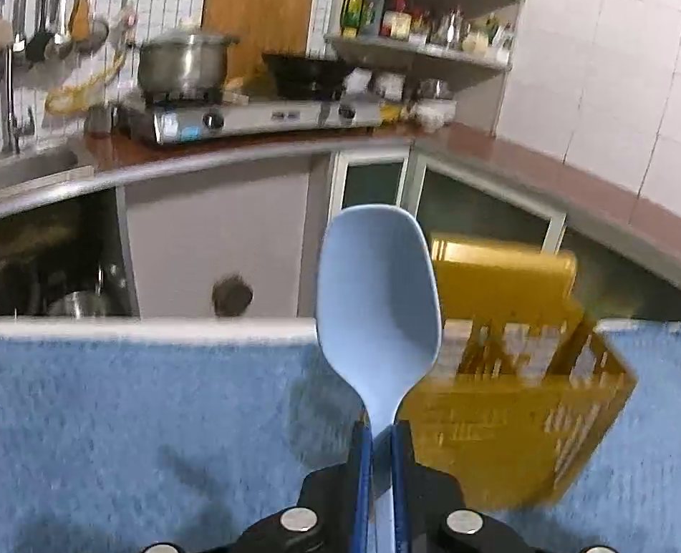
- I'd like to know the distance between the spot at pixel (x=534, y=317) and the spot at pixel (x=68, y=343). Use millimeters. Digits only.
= 408
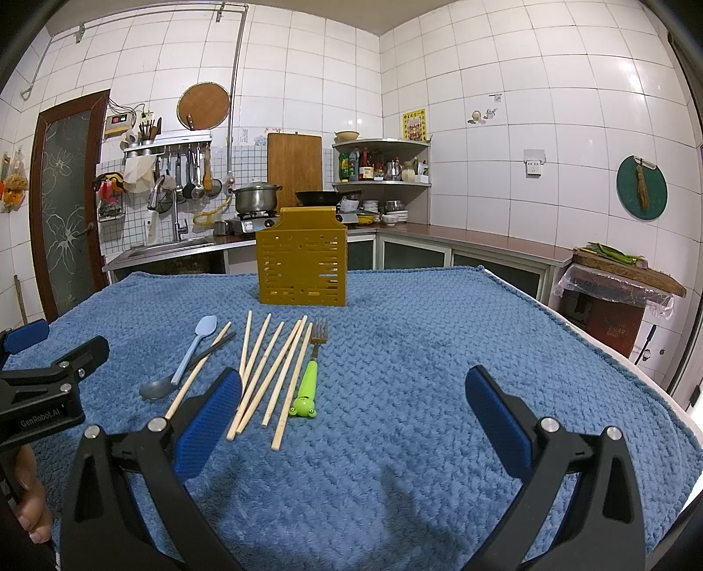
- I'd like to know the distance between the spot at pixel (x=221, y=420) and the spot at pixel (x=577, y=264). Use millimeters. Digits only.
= 1264
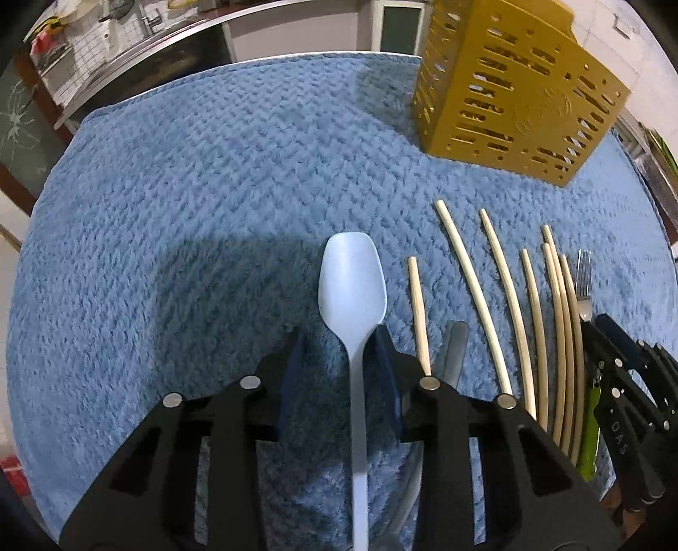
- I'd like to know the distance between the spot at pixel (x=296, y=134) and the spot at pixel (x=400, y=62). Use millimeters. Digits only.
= 191
